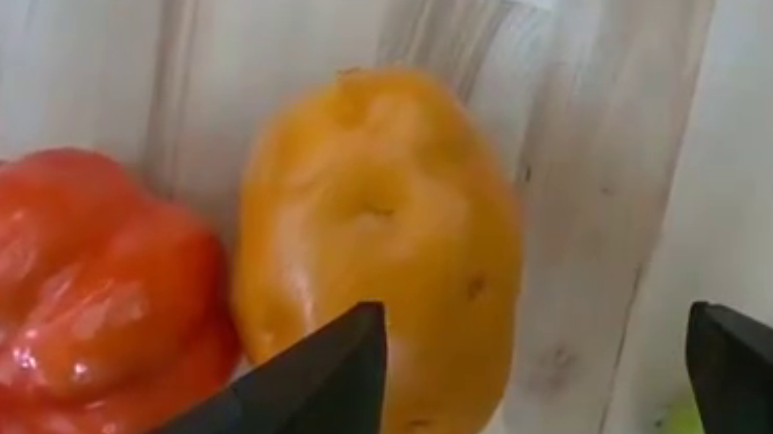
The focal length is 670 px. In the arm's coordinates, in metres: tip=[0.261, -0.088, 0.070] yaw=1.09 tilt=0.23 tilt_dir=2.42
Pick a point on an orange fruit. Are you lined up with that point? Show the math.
Orange fruit: at (381, 257)
Spot straight below the gripper: (516, 279)
Offset right in the image ≈ -0.029 m
Offset up in the image ≈ 0.008 m
Image right, in the arm's axes = (cos(yaw), sin(yaw)) = (cos(1.09), sin(1.09)) = (0.462, 0.887)
Image up, in the arm's axes = (-sin(yaw), cos(yaw)) = (-0.887, 0.462)
Move = offset right · image right + offset up · image up = -0.029 · (0.462, 0.887) + 0.008 · (-0.887, 0.462) = (-0.020, -0.022) m
Goal = tip + move = (0.261, -0.088) + (-0.020, -0.022) = (0.241, -0.110) m
Length of the move = √((-0.020)² + (-0.022)²) = 0.030 m
Lined up (within 0.02 m)? 0.030 ≥ 0.02, so no
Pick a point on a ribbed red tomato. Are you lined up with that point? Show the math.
Ribbed red tomato: at (21, 311)
Spot straight below the gripper: (516, 279)
Offset right in the image ≈ -0.096 m
Offset up in the image ≈ 0.000 m
Image right, in the arm's axes = (cos(yaw), sin(yaw)) = (cos(1.09), sin(1.09)) = (0.462, 0.887)
Image up, in the arm's axes = (-sin(yaw), cos(yaw)) = (-0.887, 0.462)
Move = offset right · image right + offset up · image up = -0.096 · (0.462, 0.887) + 0.000 · (-0.887, 0.462) = (-0.044, -0.085) m
Goal = tip + move = (0.261, -0.088) + (-0.044, -0.085) = (0.217, -0.173) m
Length of the move = √((-0.044)² + (-0.085)²) = 0.096 m
Lined up (within 0.02 m)? 0.096 ≥ 0.02, so no
